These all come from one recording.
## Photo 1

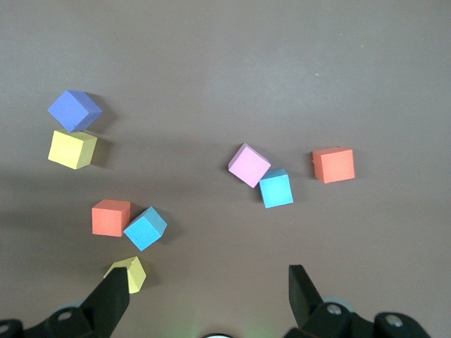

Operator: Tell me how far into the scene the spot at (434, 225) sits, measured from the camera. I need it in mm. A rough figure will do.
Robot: 624
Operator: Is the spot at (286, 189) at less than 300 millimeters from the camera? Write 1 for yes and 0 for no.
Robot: 0
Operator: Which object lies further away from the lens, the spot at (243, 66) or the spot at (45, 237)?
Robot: spot at (45, 237)
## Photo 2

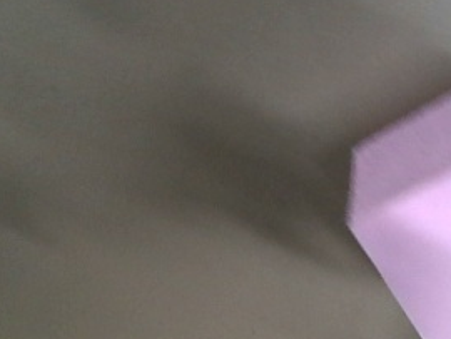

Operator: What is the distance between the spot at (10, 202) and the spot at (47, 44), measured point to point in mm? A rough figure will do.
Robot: 67
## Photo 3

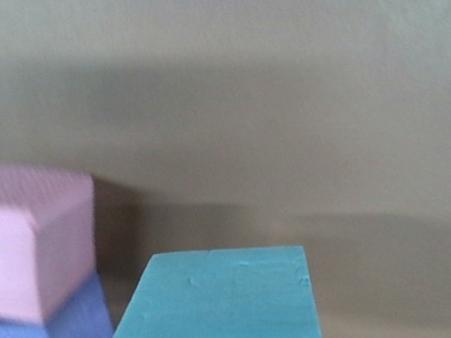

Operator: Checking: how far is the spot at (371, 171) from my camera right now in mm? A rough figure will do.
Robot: 228
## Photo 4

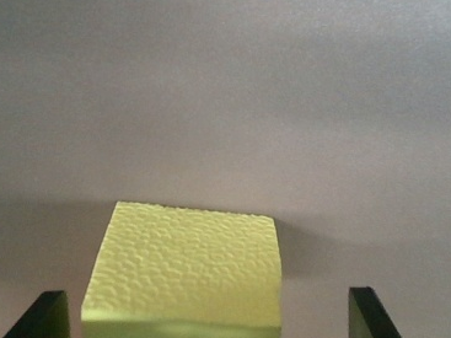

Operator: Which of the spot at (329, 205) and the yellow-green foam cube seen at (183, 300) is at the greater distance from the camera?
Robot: spot at (329, 205)
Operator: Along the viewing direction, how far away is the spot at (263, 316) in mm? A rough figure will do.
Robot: 137
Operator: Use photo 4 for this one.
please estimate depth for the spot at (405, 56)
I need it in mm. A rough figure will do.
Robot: 161
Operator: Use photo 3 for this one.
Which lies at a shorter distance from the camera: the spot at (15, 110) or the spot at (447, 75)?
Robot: spot at (447, 75)
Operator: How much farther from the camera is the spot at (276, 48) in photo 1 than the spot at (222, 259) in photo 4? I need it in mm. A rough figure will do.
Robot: 392
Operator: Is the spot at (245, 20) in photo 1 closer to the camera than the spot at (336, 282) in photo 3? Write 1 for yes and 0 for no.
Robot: 0
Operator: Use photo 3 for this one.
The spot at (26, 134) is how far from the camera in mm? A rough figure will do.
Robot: 259
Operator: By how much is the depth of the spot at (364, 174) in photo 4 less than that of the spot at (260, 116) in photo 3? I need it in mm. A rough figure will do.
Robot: 53
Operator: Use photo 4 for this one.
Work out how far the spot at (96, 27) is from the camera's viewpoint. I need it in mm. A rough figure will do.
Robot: 156
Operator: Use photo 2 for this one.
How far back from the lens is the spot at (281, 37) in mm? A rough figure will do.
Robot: 215
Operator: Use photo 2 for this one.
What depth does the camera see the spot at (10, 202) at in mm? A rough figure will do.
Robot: 262
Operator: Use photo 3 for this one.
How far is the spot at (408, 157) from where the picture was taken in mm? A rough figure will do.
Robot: 222
